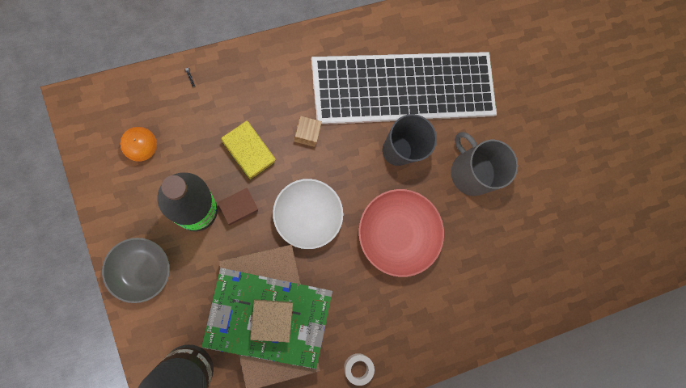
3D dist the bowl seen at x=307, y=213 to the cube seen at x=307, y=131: 15cm.
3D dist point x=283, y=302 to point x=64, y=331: 124cm.
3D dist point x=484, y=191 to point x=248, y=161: 43cm.
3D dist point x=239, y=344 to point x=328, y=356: 17cm.
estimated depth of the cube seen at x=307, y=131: 104cm.
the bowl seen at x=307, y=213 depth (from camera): 105cm.
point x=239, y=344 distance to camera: 94cm.
